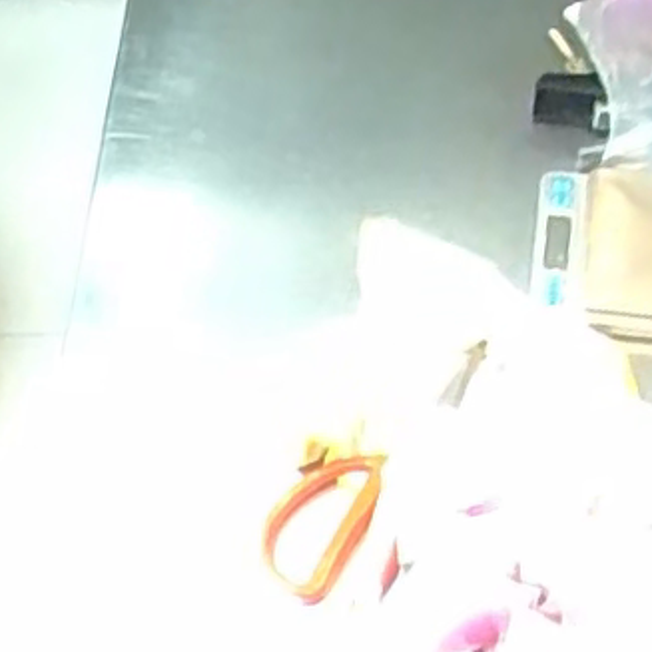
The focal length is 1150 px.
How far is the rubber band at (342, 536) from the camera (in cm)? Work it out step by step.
Edge pixels: (381, 456), (293, 596)
True span ≈ 7.8 cm
Apparent span = sqrt((381 - 293)^2 + (596 - 456)^2) = 165 px
Distance from the camera = focal length * true span / apparent span = 1150 * 7.8 / 165 = 54.4 cm
